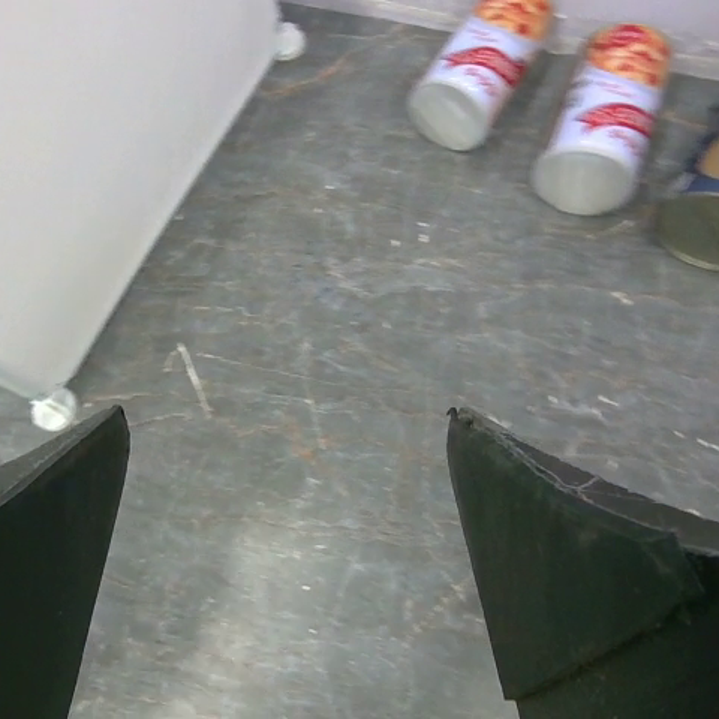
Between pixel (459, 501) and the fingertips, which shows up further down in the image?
pixel (459, 501)
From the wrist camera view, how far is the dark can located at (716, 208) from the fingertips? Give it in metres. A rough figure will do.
0.35
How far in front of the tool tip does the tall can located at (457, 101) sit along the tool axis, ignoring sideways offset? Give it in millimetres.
340
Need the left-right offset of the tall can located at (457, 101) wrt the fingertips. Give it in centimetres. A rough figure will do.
13 right
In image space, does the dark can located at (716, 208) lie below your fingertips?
no
